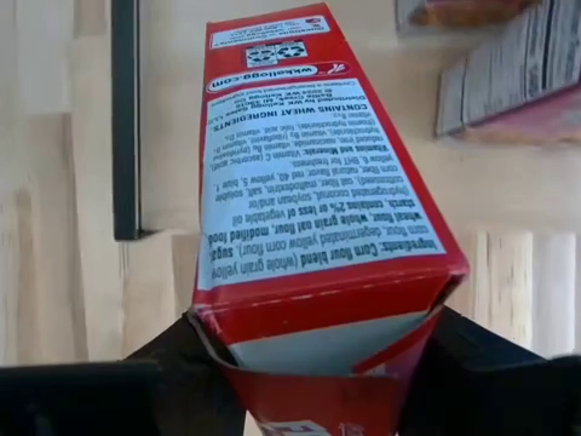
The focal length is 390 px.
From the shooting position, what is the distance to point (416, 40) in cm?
23.0

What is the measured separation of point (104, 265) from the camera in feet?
1.221

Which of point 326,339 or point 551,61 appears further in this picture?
point 551,61

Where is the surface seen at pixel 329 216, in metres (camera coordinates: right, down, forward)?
(0.006, 0.000, 0.065)

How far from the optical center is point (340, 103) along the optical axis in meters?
0.086

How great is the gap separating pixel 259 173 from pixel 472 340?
0.154 ft

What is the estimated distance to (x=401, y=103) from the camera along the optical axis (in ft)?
0.763

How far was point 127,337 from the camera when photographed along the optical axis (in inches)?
14.84

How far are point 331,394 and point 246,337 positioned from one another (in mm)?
21

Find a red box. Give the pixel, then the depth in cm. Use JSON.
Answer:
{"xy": [320, 218], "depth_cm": 6.5}

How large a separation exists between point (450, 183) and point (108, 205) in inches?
11.78

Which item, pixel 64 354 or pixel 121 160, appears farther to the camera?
pixel 64 354

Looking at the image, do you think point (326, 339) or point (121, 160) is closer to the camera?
point (326, 339)

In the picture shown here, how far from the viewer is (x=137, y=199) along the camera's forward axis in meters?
0.207

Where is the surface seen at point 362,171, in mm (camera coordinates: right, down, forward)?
(13, -8, 72)

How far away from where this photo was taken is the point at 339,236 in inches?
2.46

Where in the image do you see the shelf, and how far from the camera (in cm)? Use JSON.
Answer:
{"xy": [168, 122], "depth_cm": 22.5}

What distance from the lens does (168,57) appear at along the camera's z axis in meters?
0.222

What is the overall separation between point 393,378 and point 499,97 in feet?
0.461
